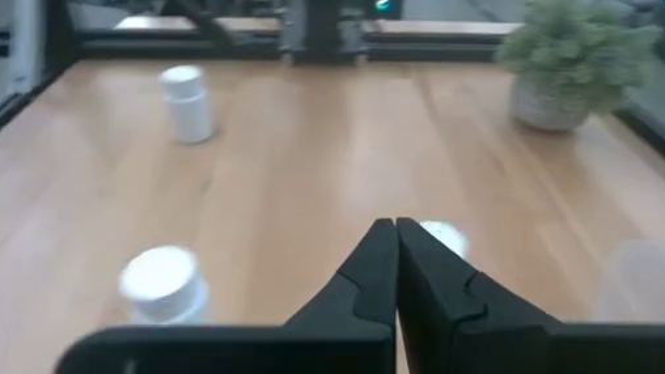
Prompt: Report the depth value at the spot at 651,288. Report lengths in m. Leave out the unit.
Response: 0.305

Prompt: Check: the spot at 326,203 nearer than 0.8 m to camera? True or false?
Response: True.

Prompt: How far apart are the spot at 45,4 and the spot at 279,151 in real space, point to point, in m? Leave out the unit.
Response: 0.386

Prompt: The spot at 461,41 and the spot at 45,4: which of them is farther from the lens?
Response: spot at 461,41

Prompt: How far does the spot at 214,107 lie from the point of view of this shot, in m? Leave out the unit.
Response: 0.508

Prompt: Can you tell me which is farther away, the spot at 279,151 or the spot at 266,109?
Response: spot at 266,109

